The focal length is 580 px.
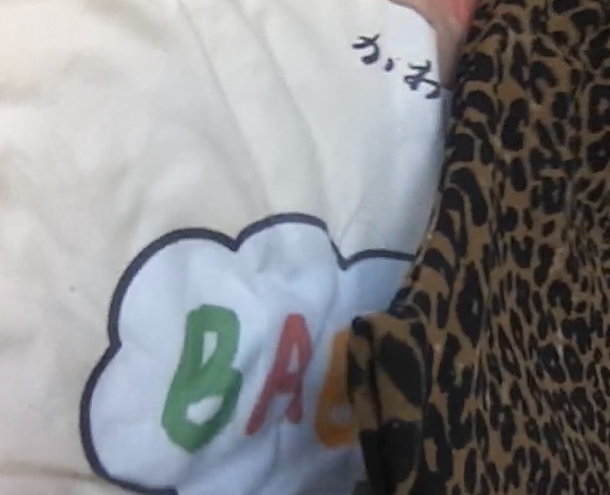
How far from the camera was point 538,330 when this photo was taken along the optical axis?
33.7 centimetres

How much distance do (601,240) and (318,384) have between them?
266 millimetres

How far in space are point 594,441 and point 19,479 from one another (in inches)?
14.55

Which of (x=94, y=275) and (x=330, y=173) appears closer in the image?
(x=94, y=275)

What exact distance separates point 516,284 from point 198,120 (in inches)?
8.12

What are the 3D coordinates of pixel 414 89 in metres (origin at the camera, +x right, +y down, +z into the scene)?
(0.053, -0.081, 0.282)

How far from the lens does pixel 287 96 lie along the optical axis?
0.754 ft

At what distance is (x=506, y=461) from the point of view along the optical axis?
29.0cm

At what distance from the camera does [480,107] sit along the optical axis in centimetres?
28.5

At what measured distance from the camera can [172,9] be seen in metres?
0.195

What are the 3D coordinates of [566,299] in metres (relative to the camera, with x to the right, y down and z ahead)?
(0.176, 0.031, 0.361)

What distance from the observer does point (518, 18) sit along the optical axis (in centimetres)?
31.3

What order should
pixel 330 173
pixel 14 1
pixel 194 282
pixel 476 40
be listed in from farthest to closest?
pixel 476 40
pixel 330 173
pixel 194 282
pixel 14 1

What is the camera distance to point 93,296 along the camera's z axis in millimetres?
183

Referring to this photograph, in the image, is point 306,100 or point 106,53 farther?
point 306,100

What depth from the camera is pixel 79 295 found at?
0.180 meters

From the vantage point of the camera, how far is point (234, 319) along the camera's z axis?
0.216 metres

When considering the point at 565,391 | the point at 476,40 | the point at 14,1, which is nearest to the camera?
the point at 14,1

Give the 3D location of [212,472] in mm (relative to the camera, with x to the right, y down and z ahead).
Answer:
(-36, 81, 199)

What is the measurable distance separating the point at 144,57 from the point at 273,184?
0.073 meters

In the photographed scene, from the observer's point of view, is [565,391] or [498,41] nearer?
[498,41]

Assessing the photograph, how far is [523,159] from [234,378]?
0.204 m

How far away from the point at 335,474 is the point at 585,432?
0.727 ft
